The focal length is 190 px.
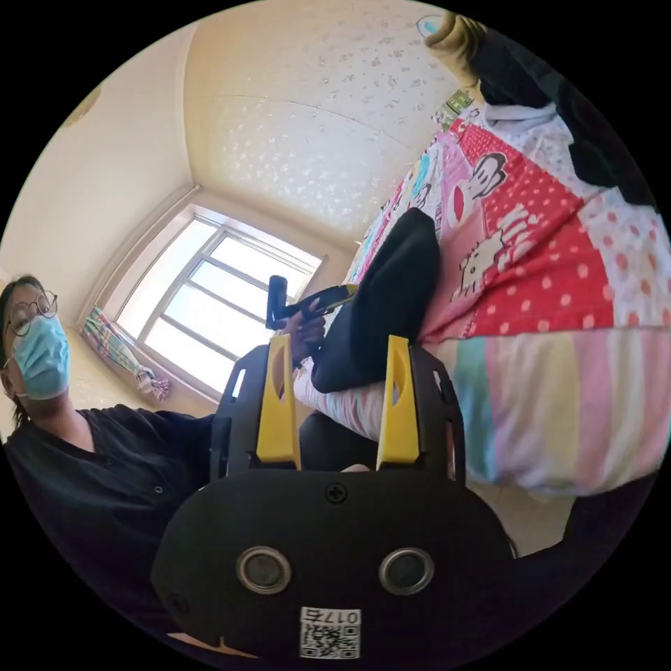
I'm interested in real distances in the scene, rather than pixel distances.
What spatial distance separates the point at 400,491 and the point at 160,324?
242.0 centimetres

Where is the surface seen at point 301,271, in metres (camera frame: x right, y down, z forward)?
(-0.398, -0.831, 2.203)

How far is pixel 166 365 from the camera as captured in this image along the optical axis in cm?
147.6

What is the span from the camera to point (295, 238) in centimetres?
202.3

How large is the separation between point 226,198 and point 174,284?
125.1 centimetres

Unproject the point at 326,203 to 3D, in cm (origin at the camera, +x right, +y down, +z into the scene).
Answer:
(-8.5, -137.3, 166.3)

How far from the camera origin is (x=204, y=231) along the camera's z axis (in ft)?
6.41

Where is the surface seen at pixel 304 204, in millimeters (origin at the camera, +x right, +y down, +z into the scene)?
(-325, -1445, 1747)

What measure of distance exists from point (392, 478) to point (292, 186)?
225.4 centimetres

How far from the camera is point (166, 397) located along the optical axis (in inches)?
50.60

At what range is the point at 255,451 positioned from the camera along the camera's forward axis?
60 millimetres

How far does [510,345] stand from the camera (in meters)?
0.09

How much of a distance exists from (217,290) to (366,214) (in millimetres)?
1729

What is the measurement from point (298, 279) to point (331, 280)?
0.43 meters

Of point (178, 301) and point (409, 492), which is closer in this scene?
point (409, 492)

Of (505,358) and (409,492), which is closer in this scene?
(409,492)

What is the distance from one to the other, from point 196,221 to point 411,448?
10.357 ft

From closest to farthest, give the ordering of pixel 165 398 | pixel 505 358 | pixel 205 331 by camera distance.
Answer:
pixel 505 358, pixel 165 398, pixel 205 331

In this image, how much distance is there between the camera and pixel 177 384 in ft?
4.52

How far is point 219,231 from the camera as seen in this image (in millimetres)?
1972

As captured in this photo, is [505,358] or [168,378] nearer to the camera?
[505,358]

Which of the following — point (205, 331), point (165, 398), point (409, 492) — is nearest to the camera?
point (409, 492)

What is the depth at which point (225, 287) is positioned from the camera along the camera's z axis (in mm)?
1894
